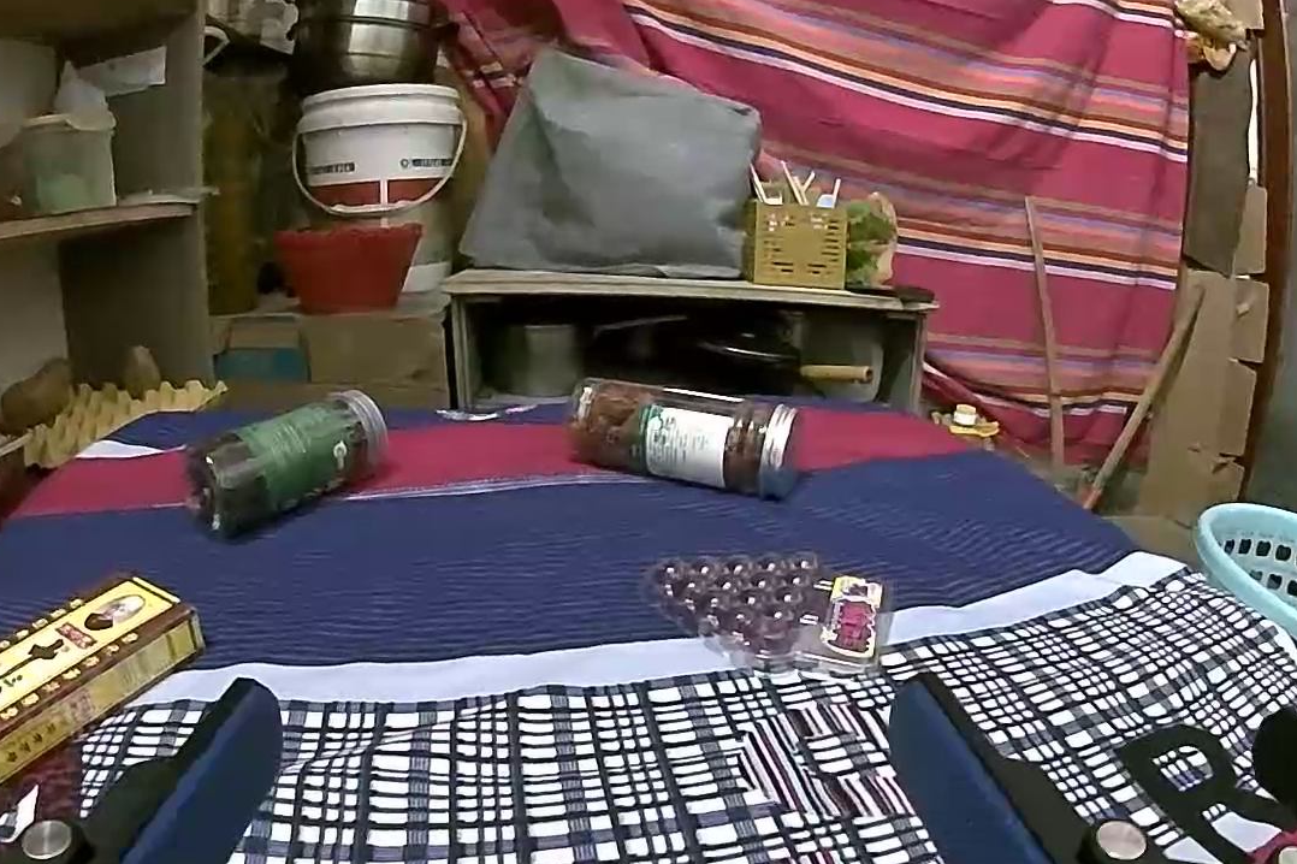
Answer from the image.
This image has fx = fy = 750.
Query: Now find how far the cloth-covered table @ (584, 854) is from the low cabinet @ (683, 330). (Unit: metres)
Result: I'd say 1.101 meters.
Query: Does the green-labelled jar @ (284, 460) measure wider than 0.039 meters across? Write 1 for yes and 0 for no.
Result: 1
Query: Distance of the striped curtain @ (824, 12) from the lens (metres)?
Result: Close to 1.240 meters.
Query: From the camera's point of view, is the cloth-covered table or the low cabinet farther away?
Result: The low cabinet is farther.
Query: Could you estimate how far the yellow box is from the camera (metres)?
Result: It's about 0.234 meters away.
